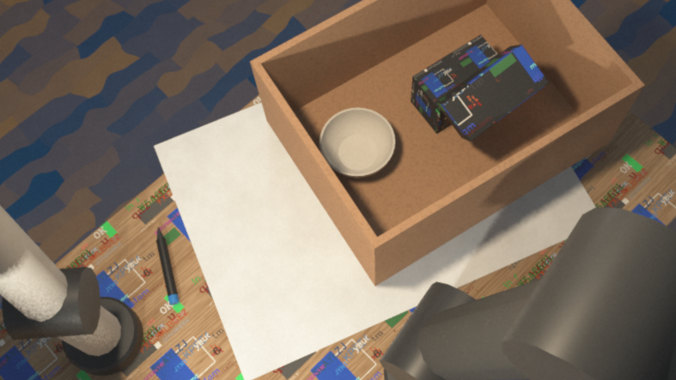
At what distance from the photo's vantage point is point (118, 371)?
1.072 metres

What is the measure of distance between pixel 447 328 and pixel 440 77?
47.6 cm

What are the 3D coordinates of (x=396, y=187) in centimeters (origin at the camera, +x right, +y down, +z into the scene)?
(8.3, -0.4, 115.3)

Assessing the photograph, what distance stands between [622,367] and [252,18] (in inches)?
78.61

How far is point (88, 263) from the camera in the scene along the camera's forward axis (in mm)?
1136

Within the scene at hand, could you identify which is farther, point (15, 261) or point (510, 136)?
point (510, 136)

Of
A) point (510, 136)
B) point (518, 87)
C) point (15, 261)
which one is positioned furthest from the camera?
point (510, 136)

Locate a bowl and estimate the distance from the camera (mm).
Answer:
[357,142], 1178 mm

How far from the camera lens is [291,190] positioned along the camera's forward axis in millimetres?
1162

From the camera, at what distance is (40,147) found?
2.199 meters

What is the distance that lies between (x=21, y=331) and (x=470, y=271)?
0.571 m

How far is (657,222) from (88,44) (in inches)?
82.06

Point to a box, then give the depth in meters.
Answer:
(492, 92), 1.043 meters

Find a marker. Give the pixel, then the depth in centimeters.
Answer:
(167, 268), 111.4 centimeters

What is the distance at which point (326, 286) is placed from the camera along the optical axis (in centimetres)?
110.7

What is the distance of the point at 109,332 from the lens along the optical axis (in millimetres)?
1020

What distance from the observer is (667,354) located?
1.559ft

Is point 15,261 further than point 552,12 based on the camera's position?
No

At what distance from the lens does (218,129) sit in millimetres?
1204

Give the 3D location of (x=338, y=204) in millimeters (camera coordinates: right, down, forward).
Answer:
(1, 18, 1012)
